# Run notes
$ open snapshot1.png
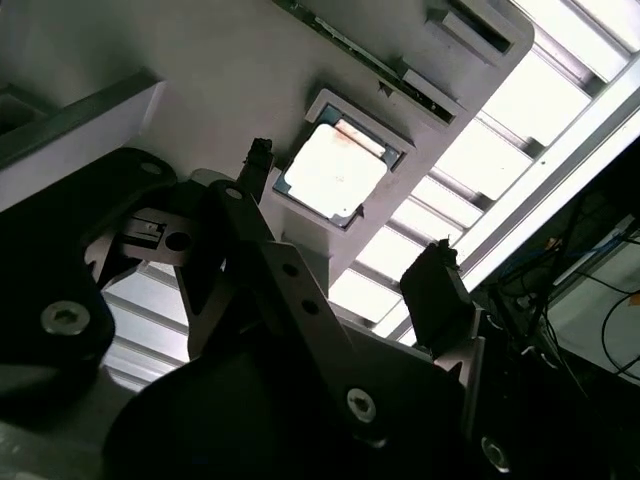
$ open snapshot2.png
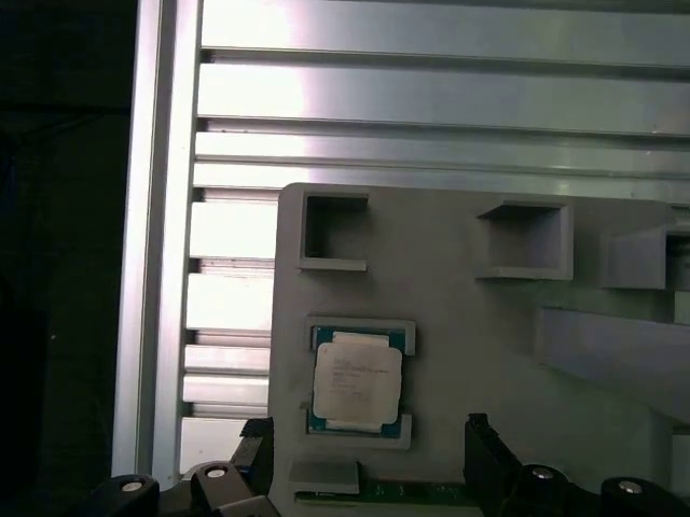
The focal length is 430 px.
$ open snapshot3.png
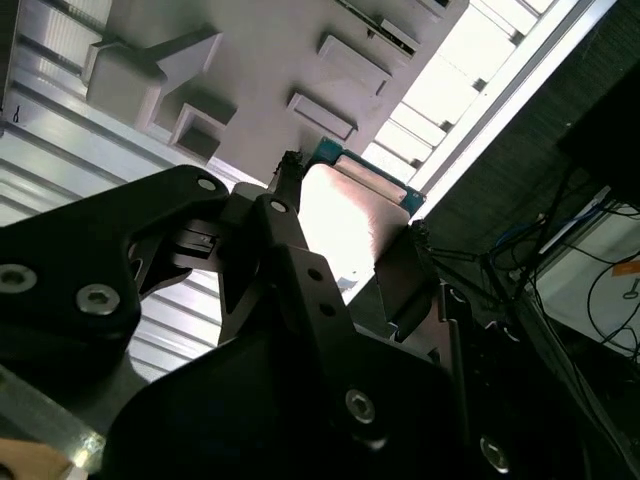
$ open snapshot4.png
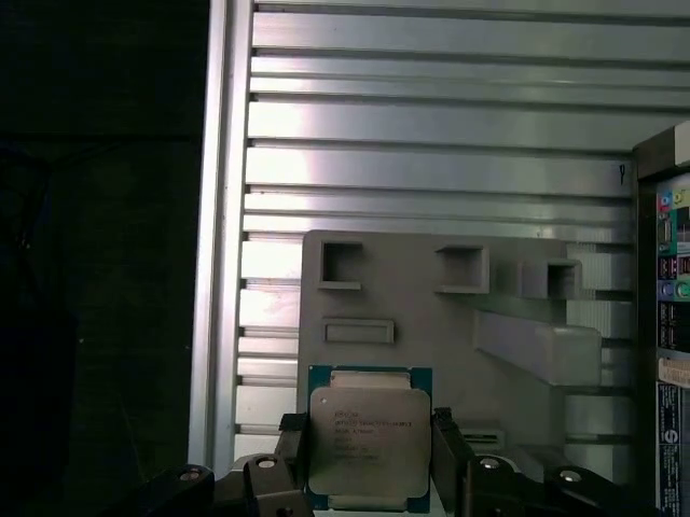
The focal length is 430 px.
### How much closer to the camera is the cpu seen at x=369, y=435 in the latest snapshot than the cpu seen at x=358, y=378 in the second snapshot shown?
66 millimeters.

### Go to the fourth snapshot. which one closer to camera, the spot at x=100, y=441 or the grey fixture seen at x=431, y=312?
The grey fixture seen at x=431, y=312.

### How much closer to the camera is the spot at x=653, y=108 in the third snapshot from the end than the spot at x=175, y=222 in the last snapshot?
955 millimeters.

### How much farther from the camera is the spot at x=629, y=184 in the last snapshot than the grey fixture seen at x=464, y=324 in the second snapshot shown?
130 millimeters.

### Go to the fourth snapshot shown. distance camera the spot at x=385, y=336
337 millimeters.

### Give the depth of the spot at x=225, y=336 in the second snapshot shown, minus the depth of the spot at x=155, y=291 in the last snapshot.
-949 millimeters.

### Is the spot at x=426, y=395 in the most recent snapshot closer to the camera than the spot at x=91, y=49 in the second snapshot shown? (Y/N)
Y.

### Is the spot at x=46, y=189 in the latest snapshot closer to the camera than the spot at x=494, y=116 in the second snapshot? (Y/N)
N.

